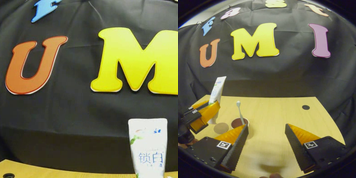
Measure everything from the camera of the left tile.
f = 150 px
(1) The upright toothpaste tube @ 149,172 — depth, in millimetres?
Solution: about 94mm
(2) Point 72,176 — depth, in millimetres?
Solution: about 446mm
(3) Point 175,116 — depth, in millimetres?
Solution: about 424mm
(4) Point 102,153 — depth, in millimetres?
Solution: about 475mm
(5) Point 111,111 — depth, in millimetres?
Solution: about 489mm
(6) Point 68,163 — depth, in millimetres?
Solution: about 498mm
